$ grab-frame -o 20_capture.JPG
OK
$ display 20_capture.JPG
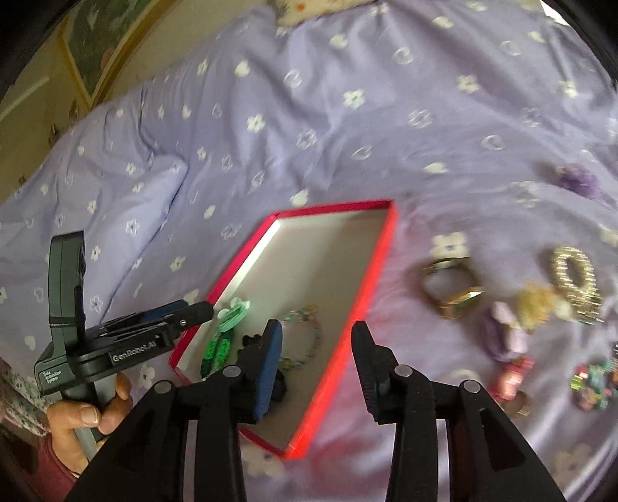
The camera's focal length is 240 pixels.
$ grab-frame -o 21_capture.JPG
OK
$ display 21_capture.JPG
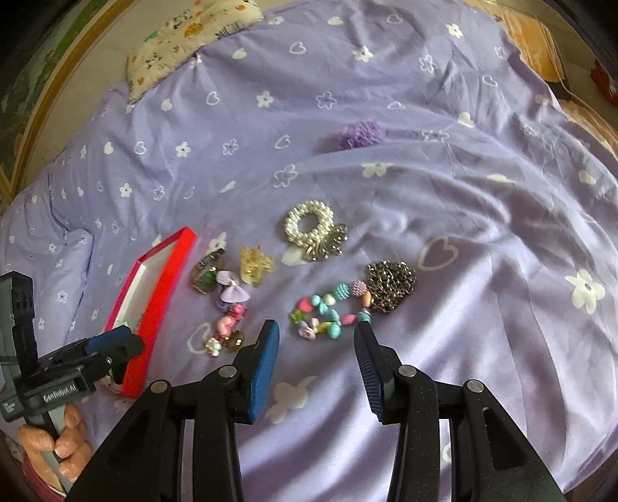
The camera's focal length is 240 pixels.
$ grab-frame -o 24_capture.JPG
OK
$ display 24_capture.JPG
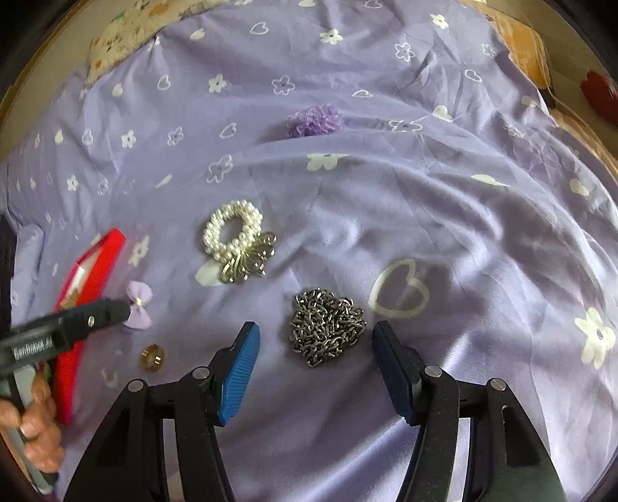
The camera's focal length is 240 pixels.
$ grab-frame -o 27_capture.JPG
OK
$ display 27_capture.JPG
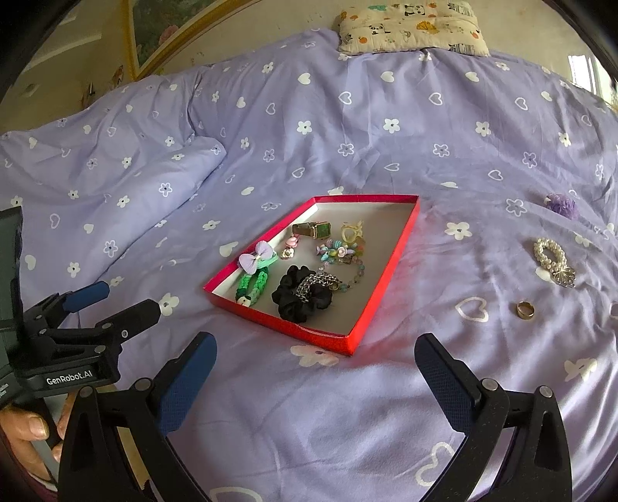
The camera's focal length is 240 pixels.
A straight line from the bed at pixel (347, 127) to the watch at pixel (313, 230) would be 37.5 centimetres long.
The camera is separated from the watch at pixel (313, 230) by 35.0 centimetres.
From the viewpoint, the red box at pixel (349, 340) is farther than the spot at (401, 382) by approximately 2.9 centimetres.
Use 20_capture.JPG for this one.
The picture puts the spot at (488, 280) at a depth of 18.0 centimetres.
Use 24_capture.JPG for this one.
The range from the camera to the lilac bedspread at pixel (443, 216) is 14.5 centimetres.
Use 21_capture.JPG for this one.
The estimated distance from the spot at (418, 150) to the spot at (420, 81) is 25.3 centimetres.
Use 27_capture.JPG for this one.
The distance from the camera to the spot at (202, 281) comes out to 33.1 centimetres.
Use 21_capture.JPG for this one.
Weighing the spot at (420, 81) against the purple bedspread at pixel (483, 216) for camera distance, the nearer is the purple bedspread at pixel (483, 216).
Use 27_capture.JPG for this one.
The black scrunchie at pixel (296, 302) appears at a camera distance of 23.6 centimetres.
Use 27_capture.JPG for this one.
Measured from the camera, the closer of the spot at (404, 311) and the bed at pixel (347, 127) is the spot at (404, 311).
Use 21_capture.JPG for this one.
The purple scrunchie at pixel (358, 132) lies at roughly 31.1 centimetres from the camera.
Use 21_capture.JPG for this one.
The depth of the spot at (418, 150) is 27.1 centimetres.
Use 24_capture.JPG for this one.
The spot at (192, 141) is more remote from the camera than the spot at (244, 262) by 20.1 centimetres.
